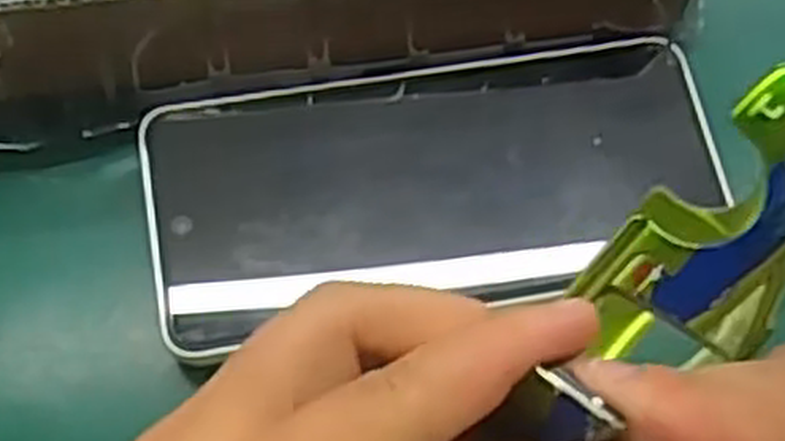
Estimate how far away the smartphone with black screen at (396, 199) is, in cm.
31.5
